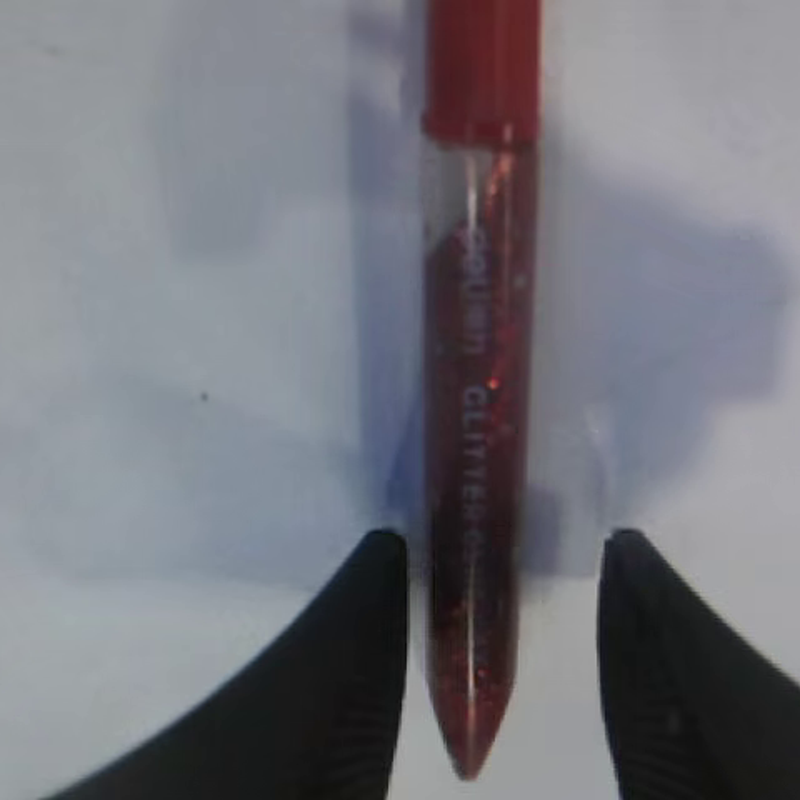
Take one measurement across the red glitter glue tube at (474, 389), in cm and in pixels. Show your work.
True size ~ 1.3 cm
Opposite edges: (425, 389), (527, 389)
Apparent size = 527 - 425 = 102 px
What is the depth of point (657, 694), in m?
0.086
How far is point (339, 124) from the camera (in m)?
0.100
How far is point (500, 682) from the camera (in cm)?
11.8
